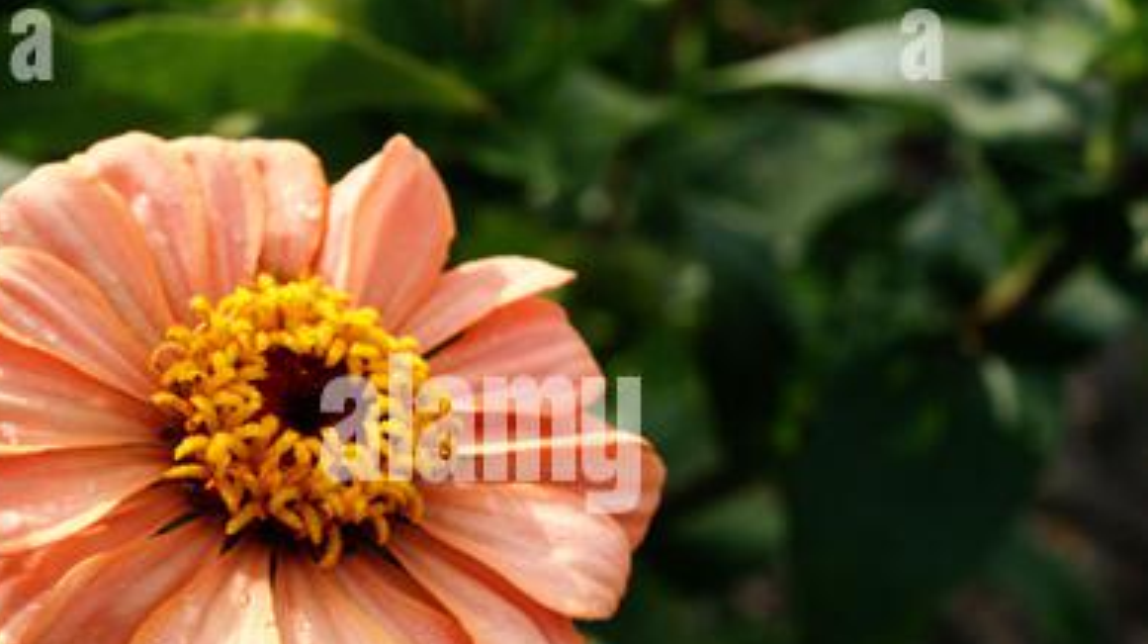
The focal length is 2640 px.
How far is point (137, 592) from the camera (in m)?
0.202
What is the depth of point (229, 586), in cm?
20.7
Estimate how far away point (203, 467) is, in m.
0.212
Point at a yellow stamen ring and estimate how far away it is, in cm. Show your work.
Position in the image: (286, 419)
Endpoints: (173, 327), (419, 517)
Span in pixels = √((419 − 173)² + (517 − 327)²) = 311 px
Actual span ≈ 2.5 cm
Distance from the camera = focal length × actual span ÷ span in pixels = 2640 × 2.5 ÷ 311 = 21.2 cm
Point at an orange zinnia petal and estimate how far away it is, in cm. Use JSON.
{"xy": [10, 402], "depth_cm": 20.4}
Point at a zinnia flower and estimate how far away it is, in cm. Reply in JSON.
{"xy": [226, 473], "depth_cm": 21.2}
